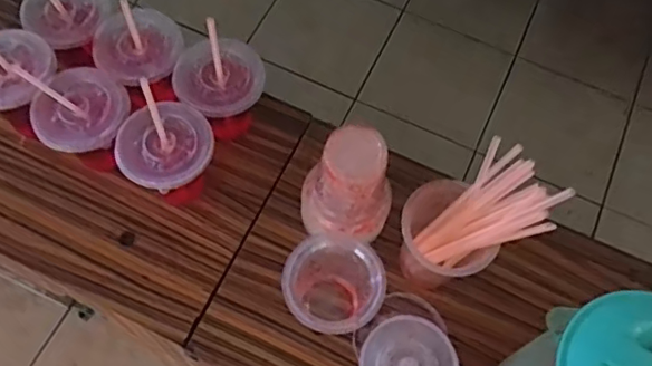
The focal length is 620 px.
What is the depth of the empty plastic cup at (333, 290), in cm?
58.5
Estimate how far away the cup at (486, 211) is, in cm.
57.3
